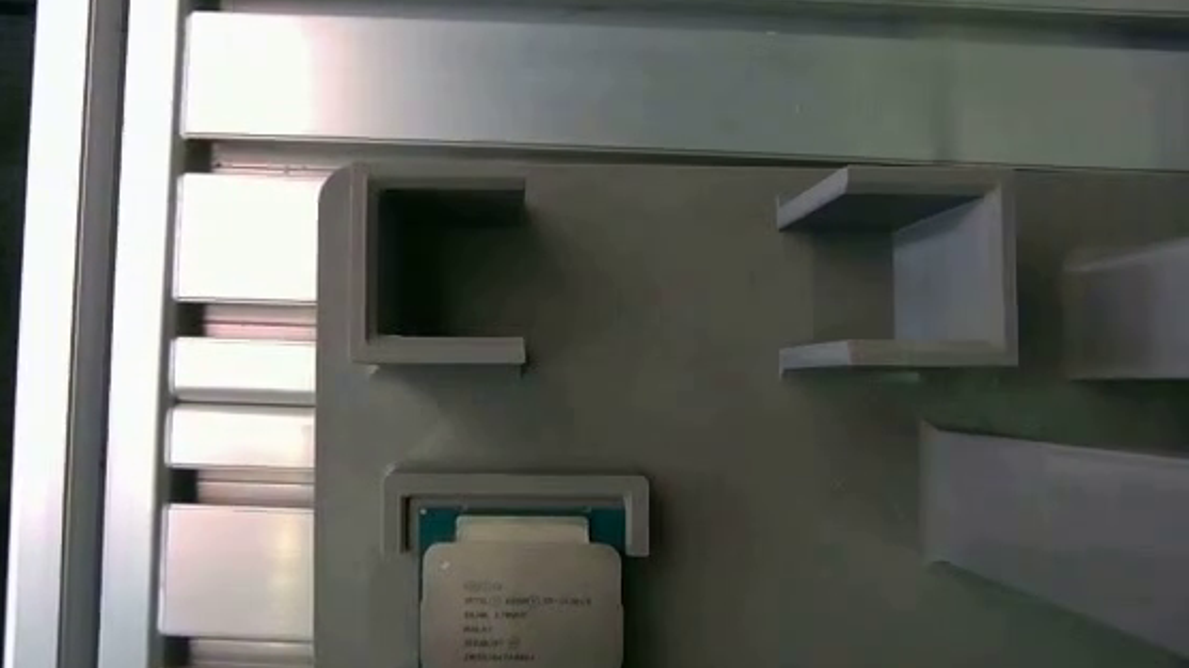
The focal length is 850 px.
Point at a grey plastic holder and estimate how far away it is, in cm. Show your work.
Position in the image: (929, 231)
Opposite edges: (895, 168), (899, 365)
Span in the image = √((899 - 895)² + (365 - 168)²) = 197 px
Real span ≈ 3.8 cm
Distance = focal length · real span / span in the image = 850 · 3.8 / 197 = 16.4 cm
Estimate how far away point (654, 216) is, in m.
0.198
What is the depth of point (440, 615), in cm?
17.9
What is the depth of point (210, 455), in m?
0.202
